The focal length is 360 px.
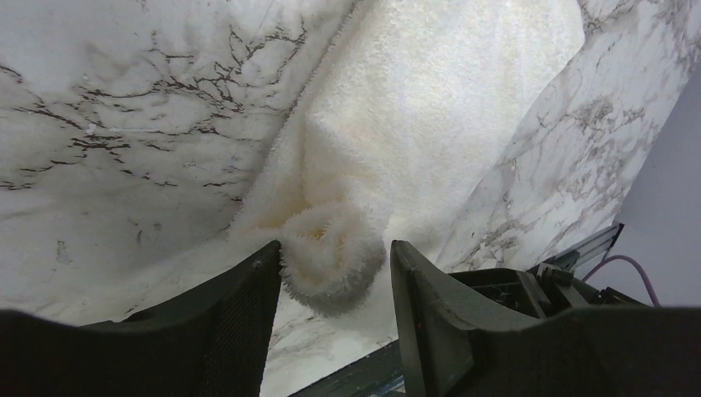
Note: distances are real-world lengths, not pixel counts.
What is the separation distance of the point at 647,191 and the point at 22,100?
2.777ft

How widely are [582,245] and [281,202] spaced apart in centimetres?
60.7

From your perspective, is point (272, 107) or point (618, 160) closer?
point (272, 107)

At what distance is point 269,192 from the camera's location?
0.152 metres

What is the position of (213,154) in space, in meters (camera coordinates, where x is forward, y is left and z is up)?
(0.138, 0.054, 0.019)

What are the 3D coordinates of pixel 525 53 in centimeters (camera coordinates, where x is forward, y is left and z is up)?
(20.0, -9.7, 8.4)

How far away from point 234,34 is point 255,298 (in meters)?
0.090

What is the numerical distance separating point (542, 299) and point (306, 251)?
0.135m

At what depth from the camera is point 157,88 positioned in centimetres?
11.7

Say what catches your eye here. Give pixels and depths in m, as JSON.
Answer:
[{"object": "small roll", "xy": [331, 258], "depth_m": 0.137}]

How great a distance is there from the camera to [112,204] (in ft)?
0.405

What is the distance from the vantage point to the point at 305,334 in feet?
0.739

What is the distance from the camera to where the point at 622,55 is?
0.352 metres

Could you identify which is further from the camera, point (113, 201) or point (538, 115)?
point (538, 115)

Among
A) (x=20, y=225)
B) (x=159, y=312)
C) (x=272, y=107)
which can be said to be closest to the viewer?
(x=159, y=312)

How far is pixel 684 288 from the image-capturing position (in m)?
0.643

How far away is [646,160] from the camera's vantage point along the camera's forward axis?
2.107 ft

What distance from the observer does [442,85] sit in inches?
6.86
